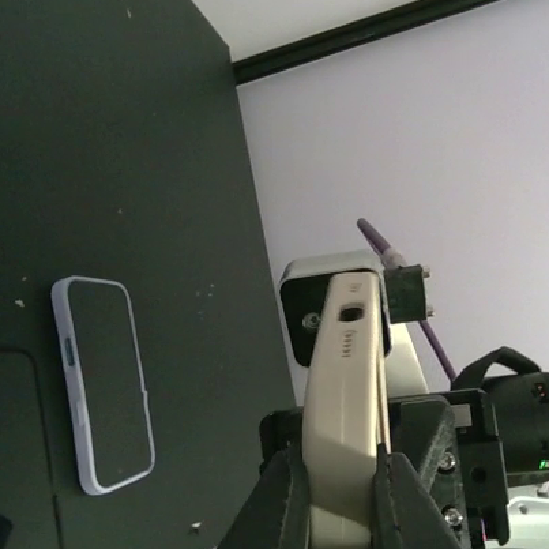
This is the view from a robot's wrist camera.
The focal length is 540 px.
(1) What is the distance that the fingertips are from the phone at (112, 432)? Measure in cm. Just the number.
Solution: 33
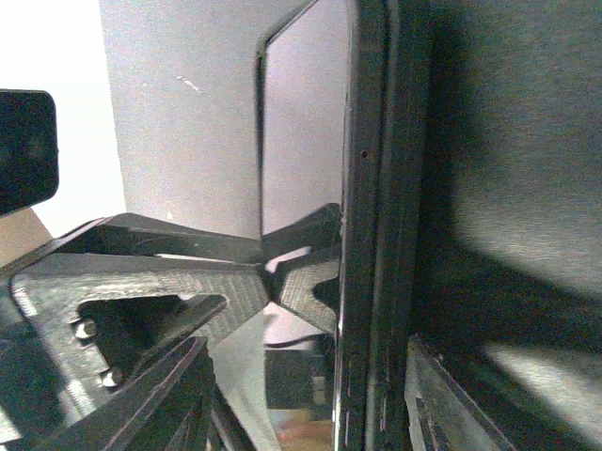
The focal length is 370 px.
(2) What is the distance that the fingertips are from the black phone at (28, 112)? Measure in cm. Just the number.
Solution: 13
